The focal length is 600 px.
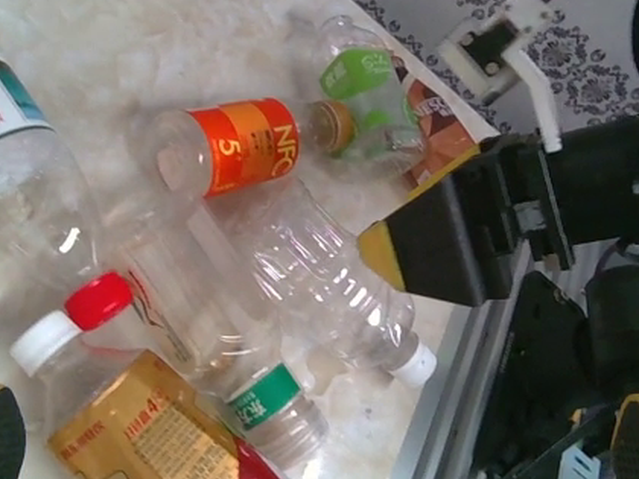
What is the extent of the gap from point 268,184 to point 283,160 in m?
0.04

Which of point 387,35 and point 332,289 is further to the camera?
point 387,35

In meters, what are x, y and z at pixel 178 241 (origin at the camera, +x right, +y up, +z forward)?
(-0.090, -0.001, 0.381)

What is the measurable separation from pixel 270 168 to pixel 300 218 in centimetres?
5.2

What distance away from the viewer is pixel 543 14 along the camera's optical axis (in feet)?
0.85

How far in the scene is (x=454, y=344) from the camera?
0.47 meters

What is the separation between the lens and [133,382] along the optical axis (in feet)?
0.90

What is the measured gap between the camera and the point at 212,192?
37.3cm

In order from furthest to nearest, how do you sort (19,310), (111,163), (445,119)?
(445,119) → (111,163) → (19,310)

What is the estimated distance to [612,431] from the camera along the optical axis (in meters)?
0.48

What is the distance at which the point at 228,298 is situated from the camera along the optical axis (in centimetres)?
37.2

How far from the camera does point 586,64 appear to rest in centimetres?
62.3

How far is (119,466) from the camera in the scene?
26.3cm

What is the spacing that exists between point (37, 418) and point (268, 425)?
0.12 meters

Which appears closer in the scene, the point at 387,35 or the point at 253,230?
the point at 253,230

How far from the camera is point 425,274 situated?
27.2 centimetres

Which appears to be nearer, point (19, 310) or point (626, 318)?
point (19, 310)

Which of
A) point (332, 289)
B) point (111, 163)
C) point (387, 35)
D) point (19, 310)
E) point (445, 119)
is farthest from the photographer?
point (387, 35)

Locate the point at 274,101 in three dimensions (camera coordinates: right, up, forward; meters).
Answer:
(-0.031, 0.094, 0.403)

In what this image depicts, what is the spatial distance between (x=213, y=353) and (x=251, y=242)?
91mm

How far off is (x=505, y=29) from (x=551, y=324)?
28.3 cm

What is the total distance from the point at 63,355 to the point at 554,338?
348 millimetres

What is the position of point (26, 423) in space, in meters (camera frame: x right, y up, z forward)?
(-0.146, -0.092, 0.301)
